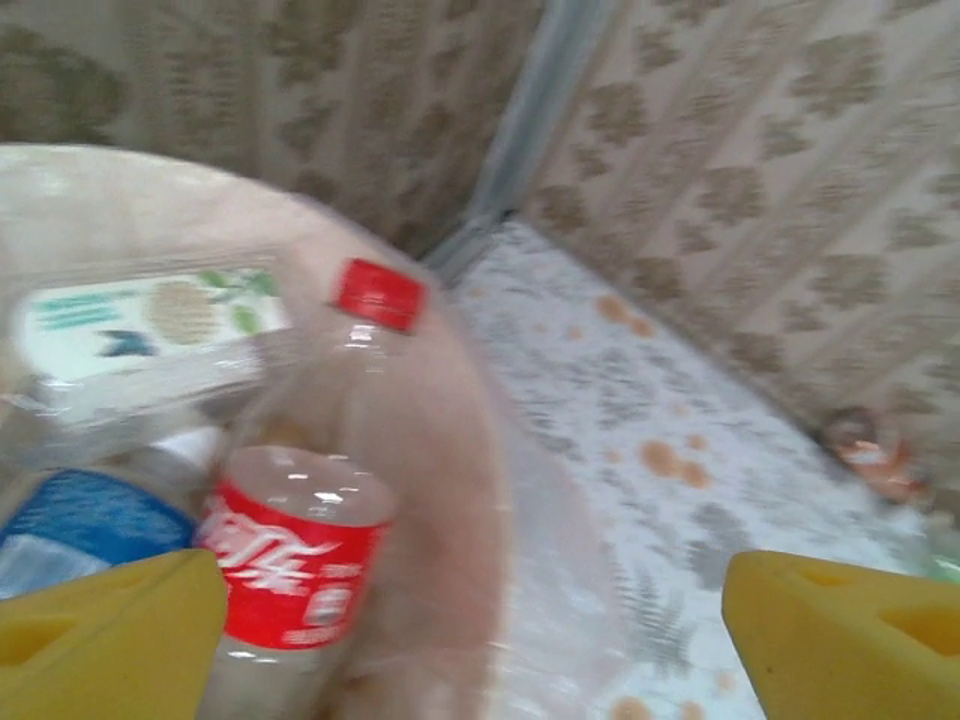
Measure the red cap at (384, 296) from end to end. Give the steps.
True size ≈ 2.8 cm
Endpoints: (342, 280), (421, 310)
Size in pixels = sqrt((421 - 342)^2 + (310 - 280)^2) = 85 px
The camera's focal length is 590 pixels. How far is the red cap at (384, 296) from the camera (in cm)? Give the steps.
Depth = focal length * true size / size in pixels = 590 * 2.8 / 85 = 19.4 cm
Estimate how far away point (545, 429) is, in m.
0.560
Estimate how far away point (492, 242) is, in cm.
66.8
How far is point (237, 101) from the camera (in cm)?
28.8
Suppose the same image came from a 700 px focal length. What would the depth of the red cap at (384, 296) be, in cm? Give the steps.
Depth = focal length * true size / size in pixels = 700 * 2.8 / 85 = 23.1 cm
